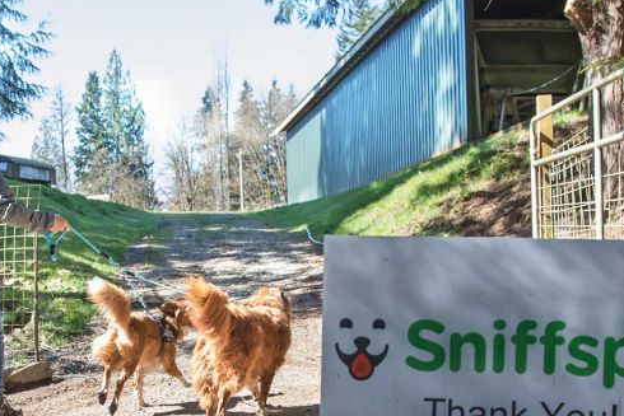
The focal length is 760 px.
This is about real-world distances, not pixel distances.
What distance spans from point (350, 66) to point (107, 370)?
71.8 ft

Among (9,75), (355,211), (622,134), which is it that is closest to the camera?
(622,134)

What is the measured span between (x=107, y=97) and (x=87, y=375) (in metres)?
73.6

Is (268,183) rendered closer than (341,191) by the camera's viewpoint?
No

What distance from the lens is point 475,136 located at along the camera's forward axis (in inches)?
677

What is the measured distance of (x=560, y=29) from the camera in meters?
19.5

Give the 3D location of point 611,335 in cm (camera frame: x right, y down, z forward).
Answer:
(81, 34, 203)

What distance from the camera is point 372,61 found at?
24379mm

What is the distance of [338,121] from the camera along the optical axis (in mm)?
28836

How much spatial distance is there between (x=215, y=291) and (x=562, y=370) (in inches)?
132

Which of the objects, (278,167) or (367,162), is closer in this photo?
(367,162)

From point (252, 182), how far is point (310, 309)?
2131 inches

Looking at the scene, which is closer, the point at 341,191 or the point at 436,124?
the point at 436,124

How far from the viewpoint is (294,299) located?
36.8 ft

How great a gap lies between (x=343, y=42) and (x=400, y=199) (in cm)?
4493

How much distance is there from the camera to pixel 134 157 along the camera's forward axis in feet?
232

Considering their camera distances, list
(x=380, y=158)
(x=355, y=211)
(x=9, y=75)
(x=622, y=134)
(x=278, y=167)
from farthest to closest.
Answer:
1. (x=278, y=167)
2. (x=380, y=158)
3. (x=355, y=211)
4. (x=9, y=75)
5. (x=622, y=134)

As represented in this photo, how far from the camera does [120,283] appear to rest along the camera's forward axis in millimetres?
11835

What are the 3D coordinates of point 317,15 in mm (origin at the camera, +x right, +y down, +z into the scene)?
(78, -2555, 10235)

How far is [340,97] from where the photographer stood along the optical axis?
2875cm

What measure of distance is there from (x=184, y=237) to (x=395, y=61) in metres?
8.31

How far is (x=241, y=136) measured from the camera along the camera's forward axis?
6319cm

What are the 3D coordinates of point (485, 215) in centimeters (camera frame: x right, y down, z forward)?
(273, 12, 1194)
